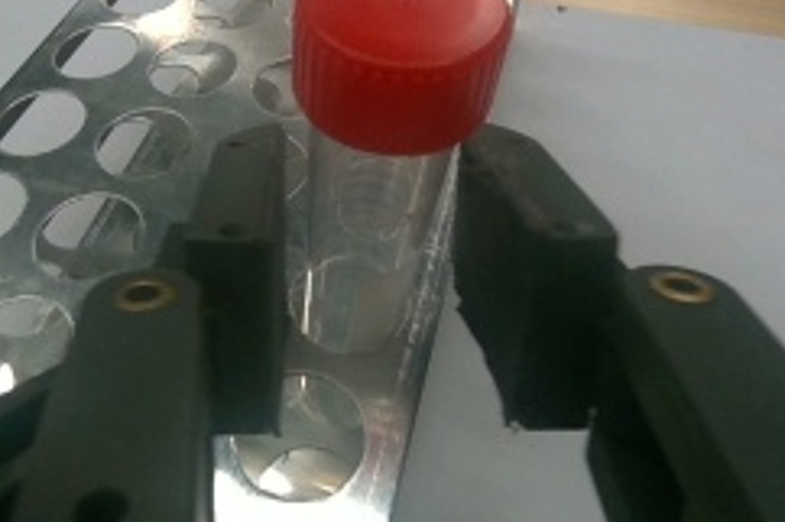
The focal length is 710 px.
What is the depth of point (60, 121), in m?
0.153
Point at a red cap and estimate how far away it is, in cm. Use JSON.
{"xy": [400, 14], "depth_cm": 6.1}
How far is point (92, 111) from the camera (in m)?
0.147
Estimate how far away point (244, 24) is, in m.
0.163
